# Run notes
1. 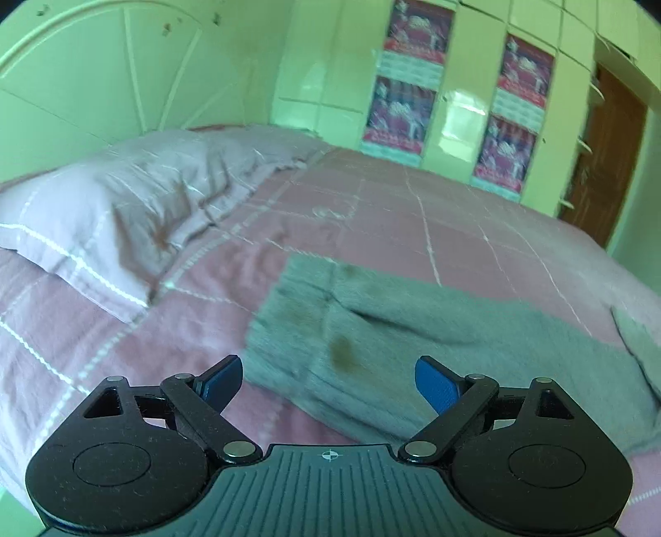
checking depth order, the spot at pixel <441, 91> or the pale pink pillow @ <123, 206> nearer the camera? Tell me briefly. Going with the pale pink pillow @ <123, 206>.
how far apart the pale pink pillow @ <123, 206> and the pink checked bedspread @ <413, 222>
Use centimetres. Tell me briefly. About 49.7 cm.
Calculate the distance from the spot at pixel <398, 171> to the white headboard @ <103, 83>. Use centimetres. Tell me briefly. ~103.9 cm
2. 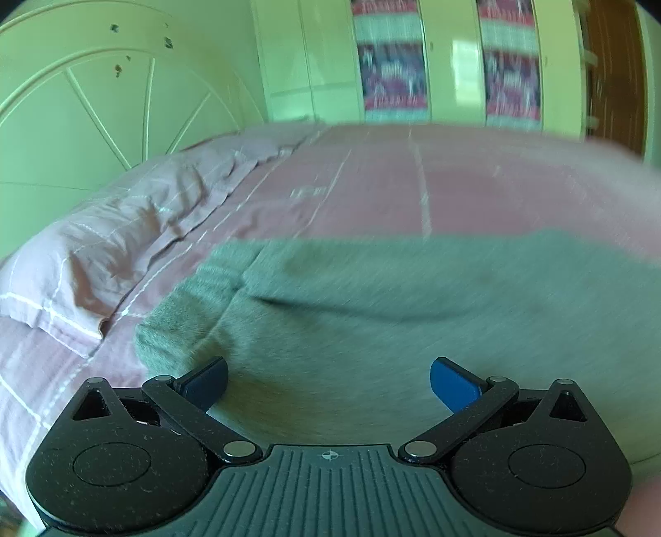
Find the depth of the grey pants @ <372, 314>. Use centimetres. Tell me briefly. About 19.4 cm.
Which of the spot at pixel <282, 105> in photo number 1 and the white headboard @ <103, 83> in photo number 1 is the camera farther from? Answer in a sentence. The spot at pixel <282, 105> in photo number 1 lies farther out.
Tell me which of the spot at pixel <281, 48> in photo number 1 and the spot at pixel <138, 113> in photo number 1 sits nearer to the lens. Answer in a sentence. That would be the spot at pixel <138, 113> in photo number 1.
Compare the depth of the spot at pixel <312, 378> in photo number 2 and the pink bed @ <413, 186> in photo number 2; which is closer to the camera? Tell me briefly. The spot at pixel <312, 378> in photo number 2.
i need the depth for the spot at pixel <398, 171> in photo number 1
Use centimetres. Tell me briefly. Depth: 112.3 cm.
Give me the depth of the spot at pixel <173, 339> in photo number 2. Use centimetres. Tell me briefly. 15.7 cm or so.
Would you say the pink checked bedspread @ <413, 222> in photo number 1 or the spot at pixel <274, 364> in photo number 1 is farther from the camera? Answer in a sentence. The pink checked bedspread @ <413, 222> in photo number 1 is farther.
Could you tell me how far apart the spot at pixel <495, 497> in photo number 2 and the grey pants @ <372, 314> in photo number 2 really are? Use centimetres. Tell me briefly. About 15.4 cm, straight-line.
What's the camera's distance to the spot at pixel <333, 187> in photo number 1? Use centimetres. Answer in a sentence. That's 66.4 cm.
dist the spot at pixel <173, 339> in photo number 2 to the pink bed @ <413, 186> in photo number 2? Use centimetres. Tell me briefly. Around 41.7 cm.
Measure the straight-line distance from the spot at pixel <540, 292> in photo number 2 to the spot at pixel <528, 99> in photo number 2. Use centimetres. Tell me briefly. 196.0 cm or so.
